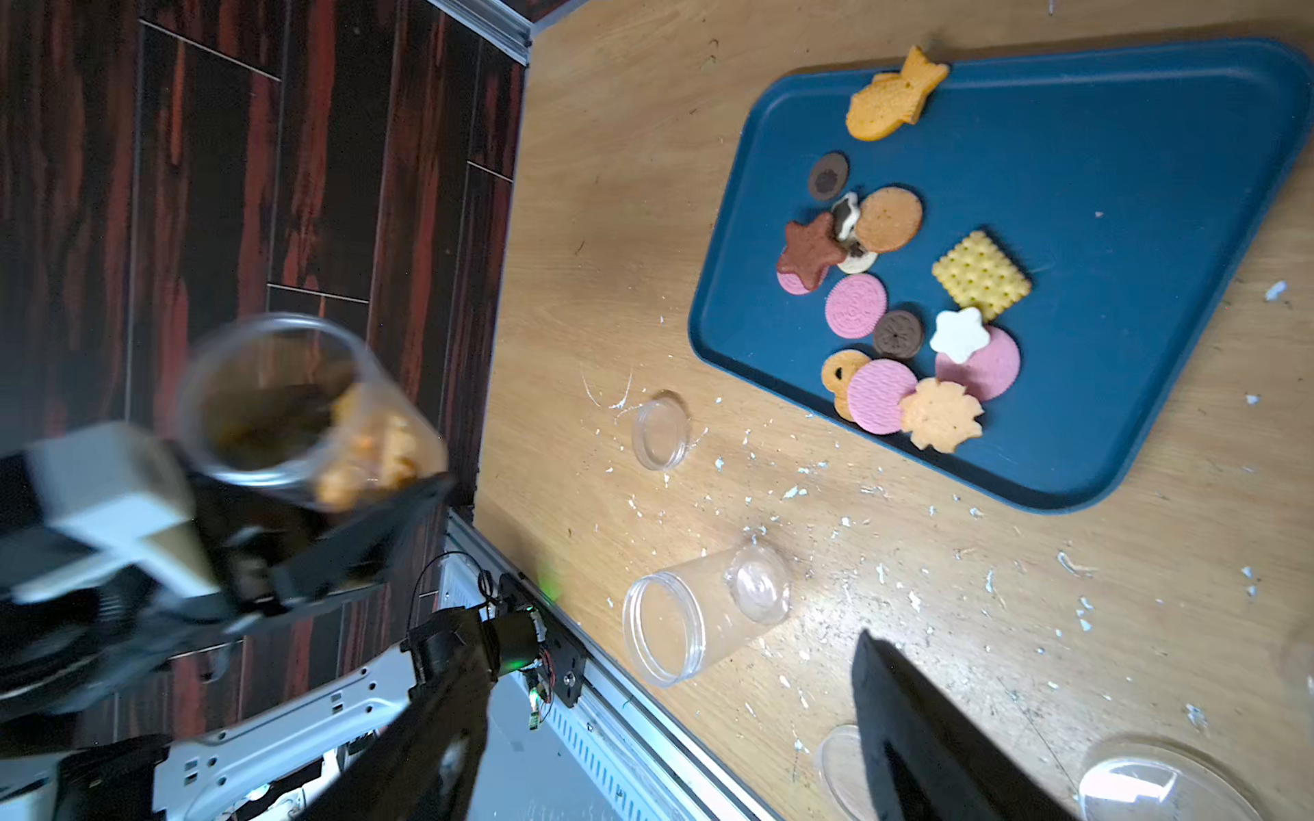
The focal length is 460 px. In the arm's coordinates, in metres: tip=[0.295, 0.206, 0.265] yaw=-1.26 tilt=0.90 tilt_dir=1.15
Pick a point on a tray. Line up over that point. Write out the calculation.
Tray: pixel (1137, 212)
Where the gripper would land: (957, 528)
Error right in the image ~ 0.086 m
Error up in the image ~ 0.156 m
Image right, in the arm's axes = (cos(yaw), sin(yaw)) = (cos(-1.26), sin(-1.26)) = (0.306, -0.952)
Image up, in the arm's axes = (-sin(yaw), cos(yaw)) = (0.952, 0.306)
Move = error right * image right + error up * image up = 0.086 * (0.306, -0.952) + 0.156 * (0.952, 0.306) = (0.175, -0.034) m
Goal = tip + move = (0.295, 0.206) + (0.175, -0.034) = (0.470, 0.172) m
Distance to move = sqrt(0.175**2 + (-0.034)**2) = 0.178 m
Already lined up (within 0.02 m)? 0.178 >= 0.02, so no
